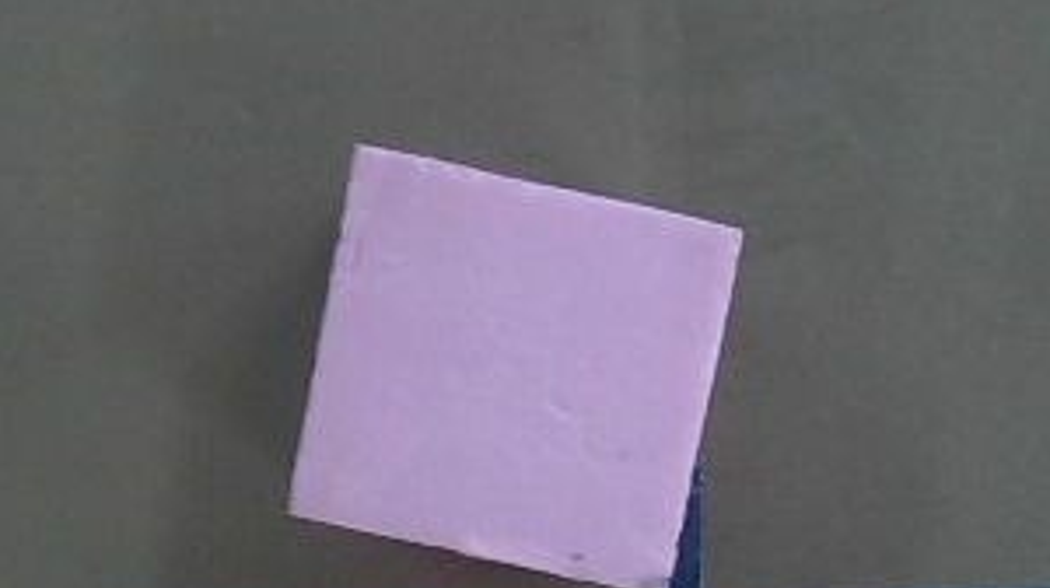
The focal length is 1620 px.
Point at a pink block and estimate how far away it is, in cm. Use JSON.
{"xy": [519, 330], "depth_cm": 25.6}
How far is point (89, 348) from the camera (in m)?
0.31
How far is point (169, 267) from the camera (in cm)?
31.3
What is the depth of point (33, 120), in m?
0.31
